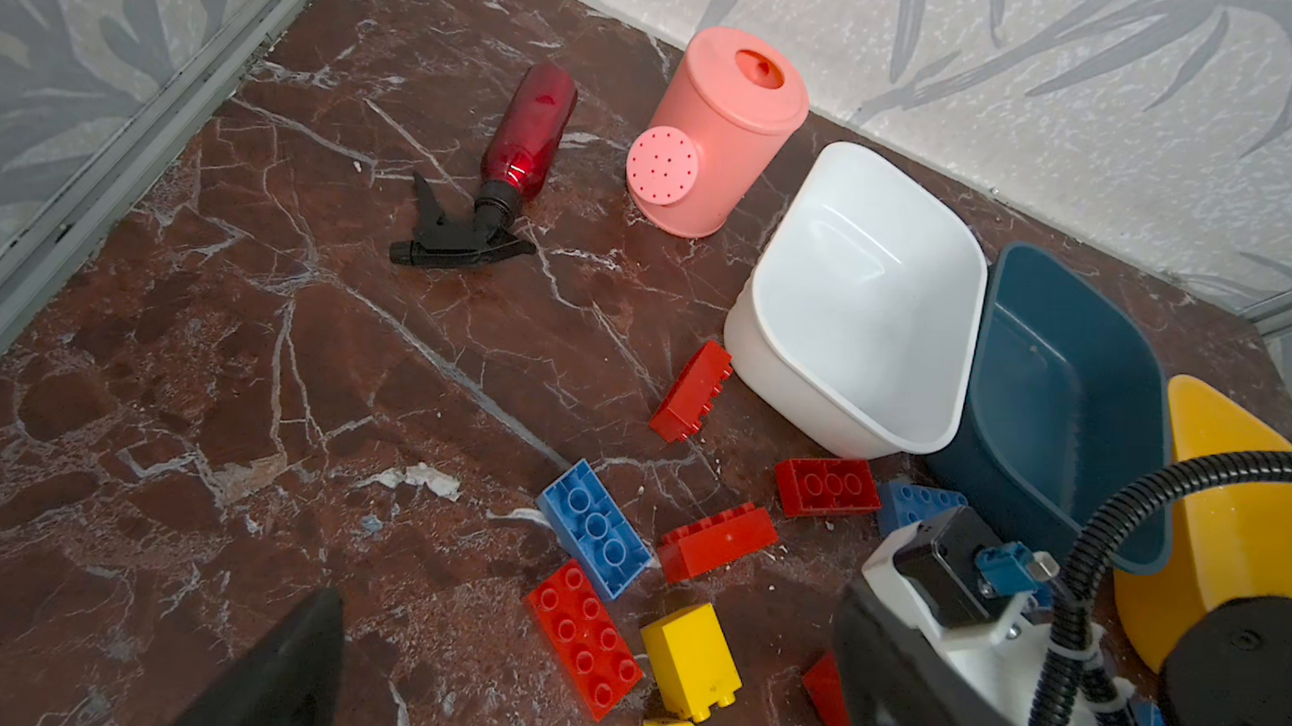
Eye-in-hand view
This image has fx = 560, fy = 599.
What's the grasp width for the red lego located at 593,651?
About 3.1 cm.
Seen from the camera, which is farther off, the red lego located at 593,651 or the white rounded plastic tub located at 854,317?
The white rounded plastic tub is farther.
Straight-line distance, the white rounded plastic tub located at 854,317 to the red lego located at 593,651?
My estimate is 33.2 cm.
